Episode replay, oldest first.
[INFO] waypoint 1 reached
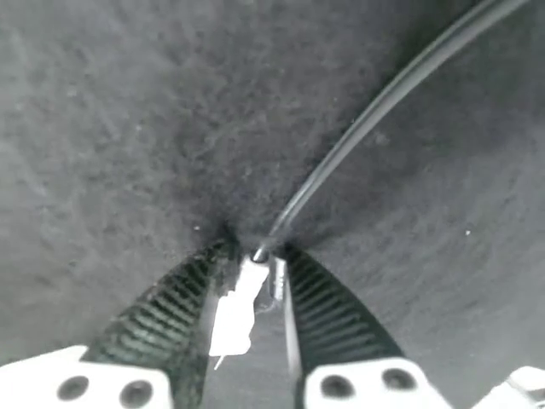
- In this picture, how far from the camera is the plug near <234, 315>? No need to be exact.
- 129 mm.
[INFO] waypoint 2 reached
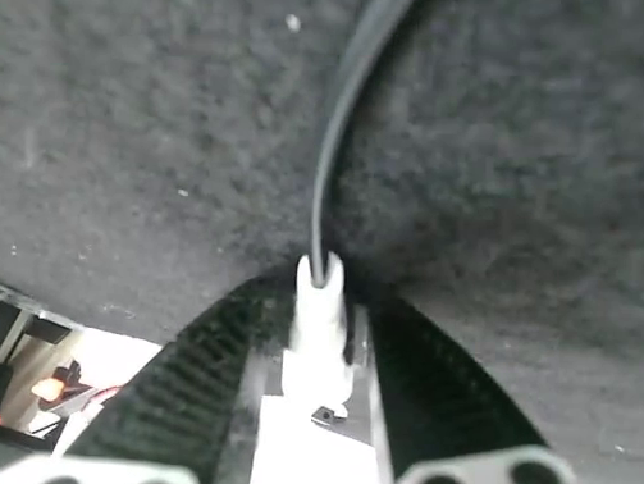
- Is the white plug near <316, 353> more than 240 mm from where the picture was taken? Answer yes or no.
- No.
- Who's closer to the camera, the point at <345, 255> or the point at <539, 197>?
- The point at <539, 197>.
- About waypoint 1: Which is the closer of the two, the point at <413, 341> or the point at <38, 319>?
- The point at <38, 319>.
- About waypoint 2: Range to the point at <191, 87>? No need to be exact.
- 80 mm.
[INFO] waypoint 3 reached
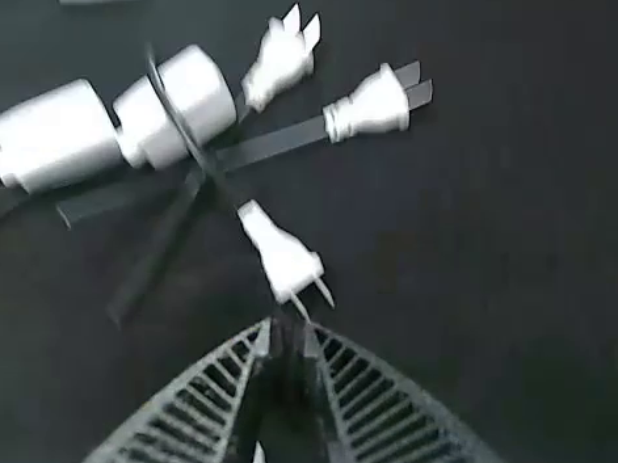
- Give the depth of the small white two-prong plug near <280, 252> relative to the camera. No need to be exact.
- 258 mm.
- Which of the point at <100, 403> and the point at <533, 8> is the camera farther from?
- The point at <533, 8>.
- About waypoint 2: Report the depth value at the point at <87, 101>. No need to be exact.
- 92 mm.
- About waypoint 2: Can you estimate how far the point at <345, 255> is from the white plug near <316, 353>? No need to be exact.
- 28 mm.
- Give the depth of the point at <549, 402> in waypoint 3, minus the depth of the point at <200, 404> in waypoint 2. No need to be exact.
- 138 mm.
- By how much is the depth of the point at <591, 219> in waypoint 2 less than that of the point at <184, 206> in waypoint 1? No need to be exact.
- 26 mm.
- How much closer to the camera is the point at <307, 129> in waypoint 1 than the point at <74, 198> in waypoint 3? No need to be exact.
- 194 mm.
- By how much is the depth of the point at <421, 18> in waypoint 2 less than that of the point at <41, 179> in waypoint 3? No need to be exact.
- 226 mm.
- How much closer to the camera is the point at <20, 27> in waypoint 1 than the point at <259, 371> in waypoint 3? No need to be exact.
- 50 mm.
